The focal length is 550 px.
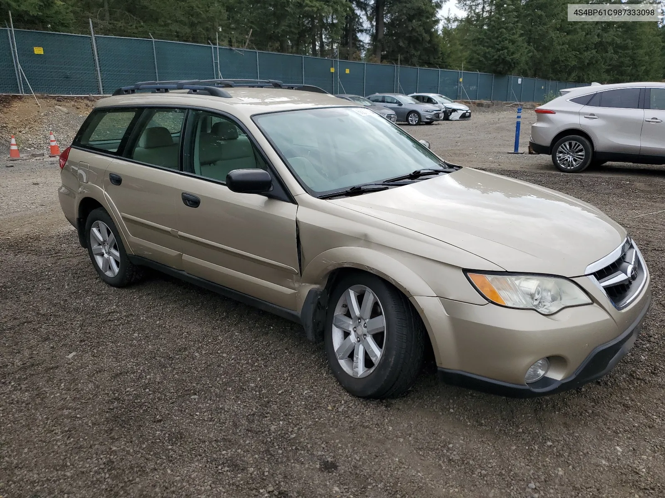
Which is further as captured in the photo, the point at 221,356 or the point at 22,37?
the point at 22,37

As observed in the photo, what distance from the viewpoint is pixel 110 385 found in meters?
3.33

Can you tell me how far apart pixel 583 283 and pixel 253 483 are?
5.87 ft

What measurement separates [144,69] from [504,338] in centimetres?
2206

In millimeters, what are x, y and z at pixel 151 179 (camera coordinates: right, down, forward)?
(-1371, -528, 4180)

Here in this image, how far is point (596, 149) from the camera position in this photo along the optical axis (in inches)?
393

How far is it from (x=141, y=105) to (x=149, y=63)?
62.6 feet

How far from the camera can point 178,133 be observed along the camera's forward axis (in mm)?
4098

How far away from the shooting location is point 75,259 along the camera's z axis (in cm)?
580

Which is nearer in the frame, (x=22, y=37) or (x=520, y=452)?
(x=520, y=452)

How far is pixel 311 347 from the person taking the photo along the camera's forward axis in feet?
12.3

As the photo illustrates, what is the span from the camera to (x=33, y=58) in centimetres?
1830

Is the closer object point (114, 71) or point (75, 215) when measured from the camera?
point (75, 215)

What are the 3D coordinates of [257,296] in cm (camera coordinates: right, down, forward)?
(-50, 31, 364)

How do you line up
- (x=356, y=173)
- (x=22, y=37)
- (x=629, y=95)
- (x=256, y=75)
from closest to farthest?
1. (x=356, y=173)
2. (x=629, y=95)
3. (x=22, y=37)
4. (x=256, y=75)

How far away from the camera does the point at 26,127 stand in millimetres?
16781

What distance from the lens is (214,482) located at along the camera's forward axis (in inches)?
98.0

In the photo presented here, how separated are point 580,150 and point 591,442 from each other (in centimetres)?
866

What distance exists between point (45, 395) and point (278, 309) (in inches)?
57.0

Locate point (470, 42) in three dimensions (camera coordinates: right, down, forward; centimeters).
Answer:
(1353, -2030, 5406)

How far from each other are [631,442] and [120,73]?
21.9 m

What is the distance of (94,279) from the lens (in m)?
5.15

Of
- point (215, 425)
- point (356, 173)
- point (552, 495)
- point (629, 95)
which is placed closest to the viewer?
point (552, 495)
